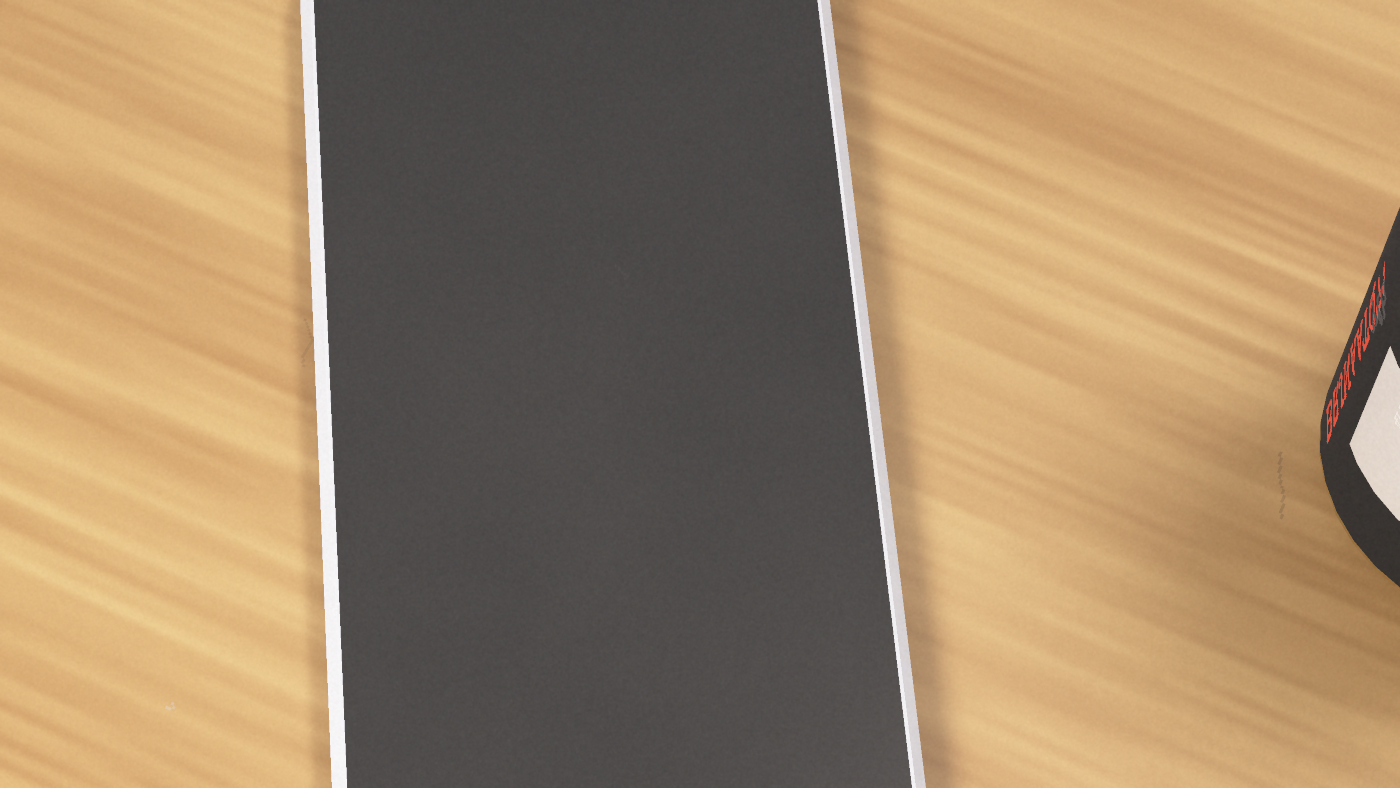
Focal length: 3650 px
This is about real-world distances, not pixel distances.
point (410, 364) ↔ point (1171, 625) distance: 10.9 centimeters
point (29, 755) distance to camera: 47.8 centimeters
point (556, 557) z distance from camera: 48.4 centimeters
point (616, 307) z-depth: 50.3 centimeters
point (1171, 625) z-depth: 49.2 centimeters
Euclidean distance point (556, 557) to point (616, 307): 3.9 centimeters
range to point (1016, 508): 49.9 centimeters
